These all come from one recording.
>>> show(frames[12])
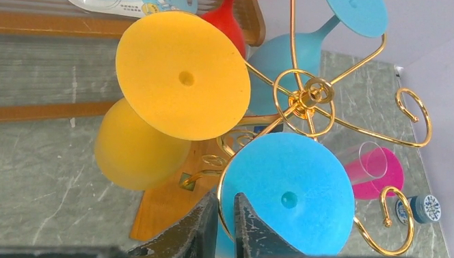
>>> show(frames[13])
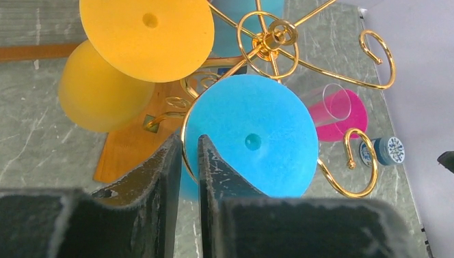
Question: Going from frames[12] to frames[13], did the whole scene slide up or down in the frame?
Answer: up

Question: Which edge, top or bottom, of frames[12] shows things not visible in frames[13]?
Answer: top

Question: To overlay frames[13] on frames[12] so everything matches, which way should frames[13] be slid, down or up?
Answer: down

